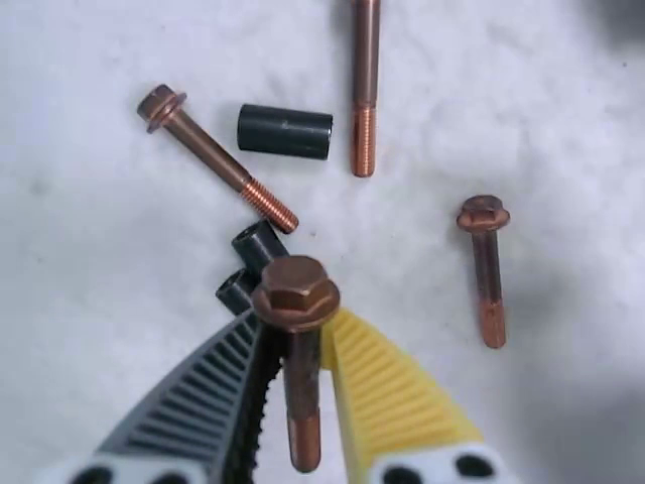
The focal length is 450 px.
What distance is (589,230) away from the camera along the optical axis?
0.20 metres

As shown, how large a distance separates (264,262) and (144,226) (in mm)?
58

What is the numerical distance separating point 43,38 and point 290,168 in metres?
0.11

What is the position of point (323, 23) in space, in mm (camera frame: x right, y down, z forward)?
(0, -83, 173)

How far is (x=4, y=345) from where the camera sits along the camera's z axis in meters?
0.23

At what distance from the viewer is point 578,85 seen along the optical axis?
17.9 centimetres

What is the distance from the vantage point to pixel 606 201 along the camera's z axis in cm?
19.5

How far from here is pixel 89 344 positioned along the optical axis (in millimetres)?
226

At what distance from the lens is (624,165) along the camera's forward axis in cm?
18.9

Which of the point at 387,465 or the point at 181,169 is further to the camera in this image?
the point at 181,169

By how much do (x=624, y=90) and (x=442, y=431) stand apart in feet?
0.54

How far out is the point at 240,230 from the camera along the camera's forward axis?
0.20 metres

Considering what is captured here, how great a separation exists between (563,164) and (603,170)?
1.7cm

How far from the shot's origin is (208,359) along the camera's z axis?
104 mm

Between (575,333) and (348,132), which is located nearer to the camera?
(348,132)

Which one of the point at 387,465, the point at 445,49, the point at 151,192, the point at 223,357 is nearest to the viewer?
the point at 387,465

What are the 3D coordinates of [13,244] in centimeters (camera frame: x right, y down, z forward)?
(-14.2, 0.1, 20.8)
